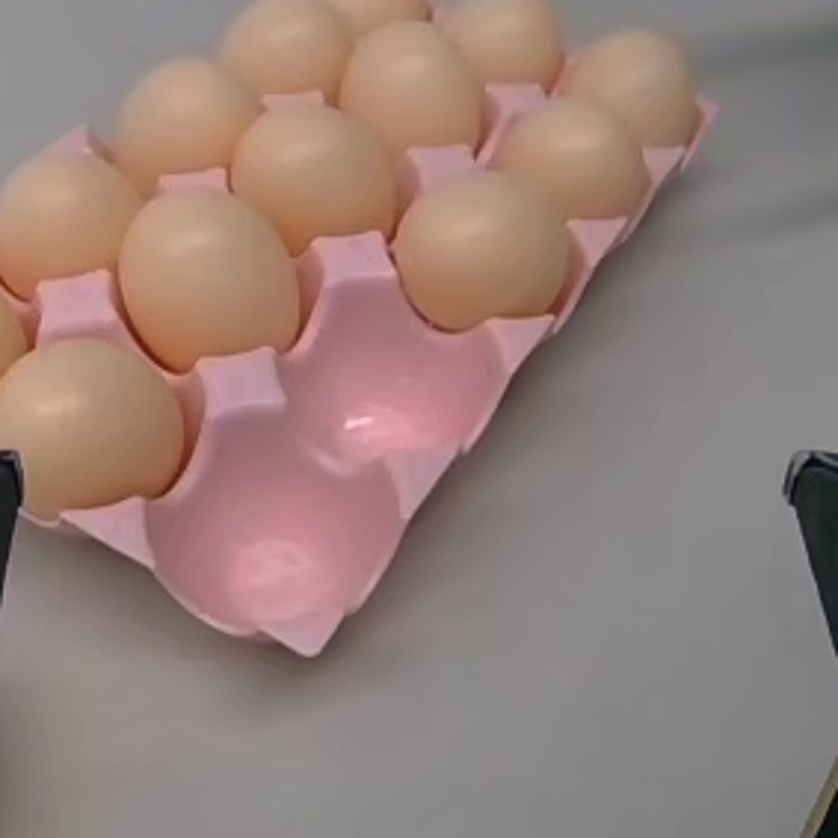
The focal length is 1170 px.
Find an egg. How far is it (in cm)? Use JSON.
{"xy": [90, 416], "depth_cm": 22.2}
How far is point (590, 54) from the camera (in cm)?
33.0
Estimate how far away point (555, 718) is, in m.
0.23
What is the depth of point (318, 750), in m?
0.22
